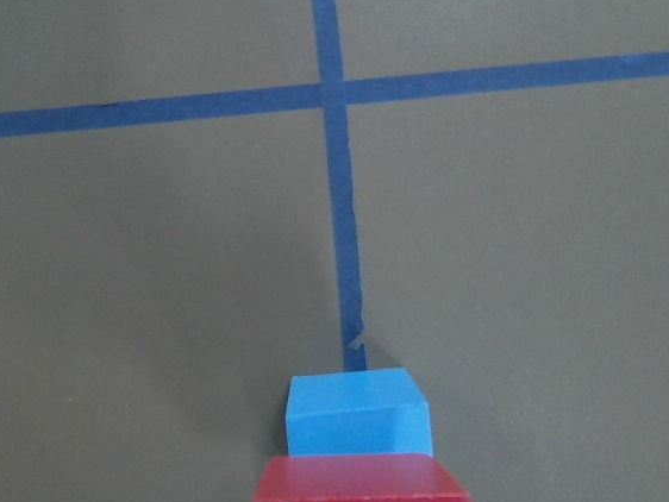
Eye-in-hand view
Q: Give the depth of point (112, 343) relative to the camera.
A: Somewhere near 22.9 centimeters.
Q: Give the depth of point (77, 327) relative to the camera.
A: Somewhere near 22.8 centimeters.
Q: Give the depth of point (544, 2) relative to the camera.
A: Somewhere near 23.3 centimeters.
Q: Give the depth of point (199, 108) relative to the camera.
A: Somewhere near 22.7 centimeters.
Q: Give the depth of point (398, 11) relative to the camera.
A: Somewhere near 23.0 centimeters.
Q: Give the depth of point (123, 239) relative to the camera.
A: Somewhere near 22.7 centimeters.
